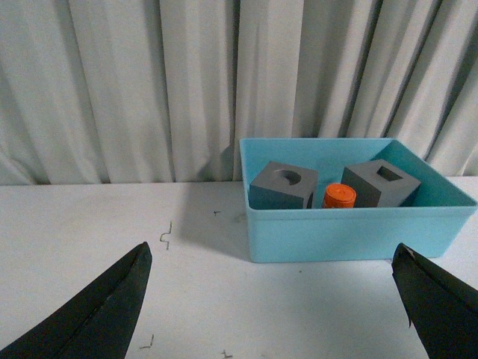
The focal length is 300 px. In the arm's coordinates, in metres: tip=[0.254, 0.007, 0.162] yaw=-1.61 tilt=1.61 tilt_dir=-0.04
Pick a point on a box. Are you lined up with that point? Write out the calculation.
Box: at (314, 235)
Spot straight below the gripper: below the picture
Gap right in the picture ≈ 0.103 m
Gap up in the picture ≈ 0.244 m
Picture right, in the arm's axes = (cos(yaw), sin(yaw)) = (cos(-1.61), sin(-1.61)) = (-0.039, -0.999)
Picture up, in the arm's axes = (-sin(yaw), cos(yaw)) = (0.999, -0.039)
Move = gap right × picture right + gap up × picture up = 0.103 × (-0.039, -0.999) + 0.244 × (0.999, -0.039) = (0.240, -0.112) m
New position = tip + move = (0.254, 0.007) + (0.240, -0.112) = (0.494, -0.105) m
Distance to move = √(0.240² + (-0.112)²) = 0.265 m
Lined up (within 0.02 m)? 0.265 ≥ 0.02, so no
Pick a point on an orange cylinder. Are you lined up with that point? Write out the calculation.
Orange cylinder: at (340, 196)
Spot straight below the gripper: below the picture
Gap right in the picture ≈ 0.151 m
Gap up in the picture ≈ 0.305 m
Picture right, in the arm's axes = (cos(yaw), sin(yaw)) = (cos(-1.61), sin(-1.61)) = (-0.039, -0.999)
Picture up, in the arm's axes = (-sin(yaw), cos(yaw)) = (0.999, -0.039)
Move = gap right × picture right + gap up × picture up = 0.151 × (-0.039, -0.999) + 0.305 × (0.999, -0.039) = (0.299, -0.163) m
New position = tip + move = (0.254, 0.007) + (0.299, -0.163) = (0.553, -0.156) m
Distance to move = √(0.299² + (-0.163)²) = 0.341 m
Lined up (within 0.02 m)? 0.341 ≥ 0.02, so no
